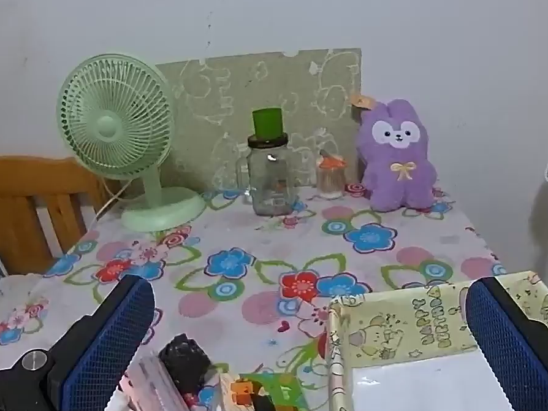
Suppose the image is cut in two down the middle and only the right piece is saved. Is the purple plush in the saved piece? Answer: Yes.
Someone directly in front of the camera, looking back at it, wants to face the purple plush. Should they turn right or left? Answer: Left.
Suppose you trimmed away the right half of the picture. Would most of the yellow patterned box @ [402, 326] remain? Answer: No.
If a spotlight crossed the photo starting at the left edge, would it light the yellow patterned box @ [402, 326] before or after lighting the centre? Answer: After.
